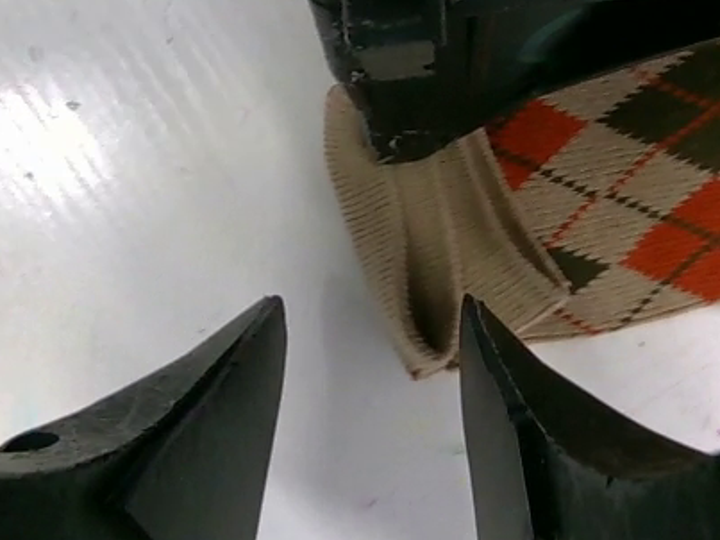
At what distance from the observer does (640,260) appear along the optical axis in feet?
0.61

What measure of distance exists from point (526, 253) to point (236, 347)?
8.8 centimetres

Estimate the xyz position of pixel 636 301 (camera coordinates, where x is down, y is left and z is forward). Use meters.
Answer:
(0.008, -0.075, 0.187)

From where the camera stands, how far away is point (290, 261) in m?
0.18

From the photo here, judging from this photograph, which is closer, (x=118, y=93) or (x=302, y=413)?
(x=118, y=93)

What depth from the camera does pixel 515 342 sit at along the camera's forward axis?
11.7cm

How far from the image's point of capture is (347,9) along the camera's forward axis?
69 millimetres

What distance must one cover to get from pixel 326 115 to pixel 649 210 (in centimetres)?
8.9

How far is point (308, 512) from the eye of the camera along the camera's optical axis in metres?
0.20

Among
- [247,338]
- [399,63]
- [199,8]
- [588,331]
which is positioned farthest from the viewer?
[588,331]

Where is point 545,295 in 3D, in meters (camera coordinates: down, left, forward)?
(0.007, -0.047, 0.177)

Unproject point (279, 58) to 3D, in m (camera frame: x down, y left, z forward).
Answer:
(-0.052, 0.020, 0.172)

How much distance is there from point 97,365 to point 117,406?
98mm

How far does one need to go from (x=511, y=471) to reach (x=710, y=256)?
0.440ft

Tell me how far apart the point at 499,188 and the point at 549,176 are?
15 mm

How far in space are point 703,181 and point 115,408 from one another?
0.16m

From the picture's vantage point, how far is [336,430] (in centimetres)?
19.4

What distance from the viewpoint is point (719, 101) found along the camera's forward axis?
0.18 m

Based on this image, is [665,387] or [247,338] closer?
[247,338]

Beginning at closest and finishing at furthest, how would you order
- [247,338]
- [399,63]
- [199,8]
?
[399,63] → [247,338] → [199,8]

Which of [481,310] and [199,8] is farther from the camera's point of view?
[199,8]

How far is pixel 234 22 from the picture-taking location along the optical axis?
0.17 m

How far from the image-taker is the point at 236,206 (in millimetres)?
178
